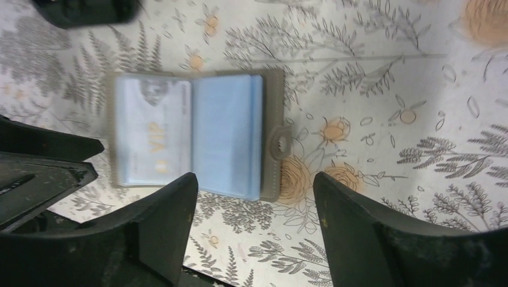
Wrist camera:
Side of the wallet at (193, 125) with respect to the end effector: left or right?
1: left
2: right
1
How far forward along the gripper's axis does the wallet at (193, 125) sit relative to the gripper's fingertips?
1: 5 centimeters
2: 7 centimeters
2
Suppose you drive the end effector forward by 1 centimeter. Would you still come up short of the card holder at (223, 180)?
1: No
2: Yes
2
